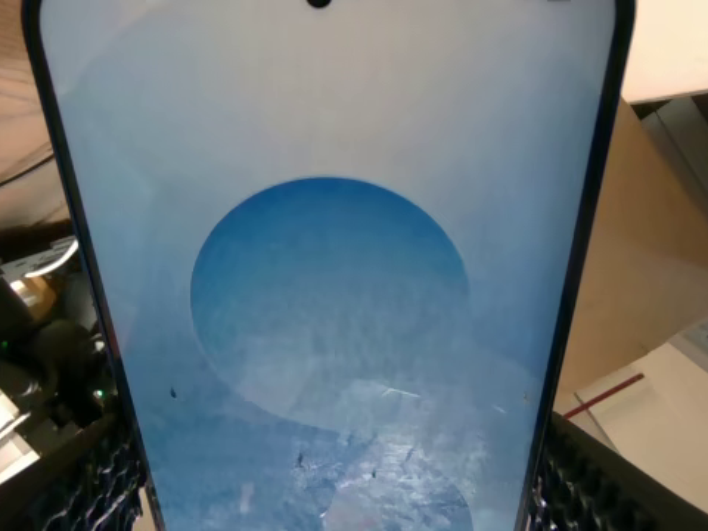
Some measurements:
**Which would the camera see as farther away: the spot at (651,341) or the spot at (118,431)?**
spot at (651,341)

**Looking from the camera, how much further away is the spot at (654,428) than the spot at (707,121) in cm? Roughly is fine.**
172

**Distance of the spot at (494,182) from the lens in cm? Roughly is fine.**
7

